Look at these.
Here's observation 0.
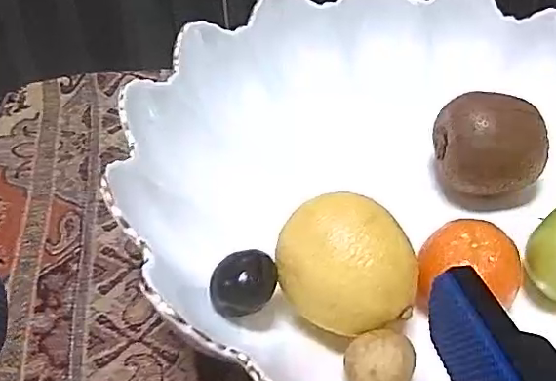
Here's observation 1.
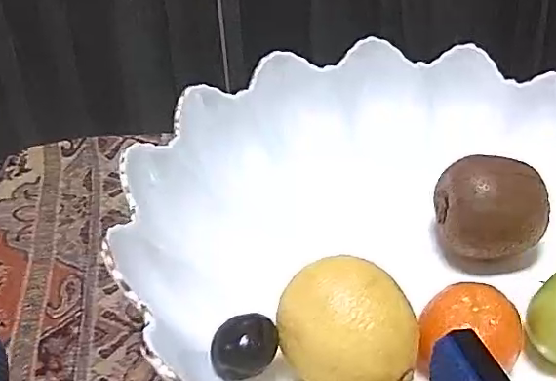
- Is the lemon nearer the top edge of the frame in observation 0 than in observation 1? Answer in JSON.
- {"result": "yes"}
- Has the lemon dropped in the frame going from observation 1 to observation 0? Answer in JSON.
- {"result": "no"}
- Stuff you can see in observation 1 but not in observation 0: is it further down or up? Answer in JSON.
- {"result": "up"}
